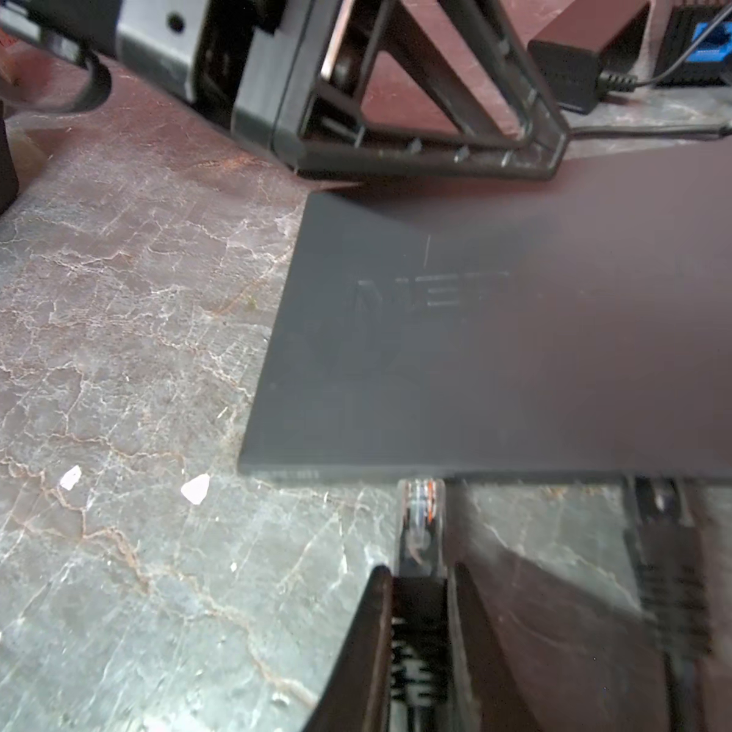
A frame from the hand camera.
Input: Relative to the gripper's current aim, how far over and up or down is the black plug near (585, 52)? Answer in a sentence.
Output: The gripper is lined up with the black plug near (585, 52) once it moves 3.0 in right and 4.6 in up.
Input: How far ahead of the fingertips, in the direction they point, is the black plug near (585, 52)? Answer in a sentence.
Output: Measured along the approach axis, the fingertips are short of the black plug near (585, 52) by 5.9 in.
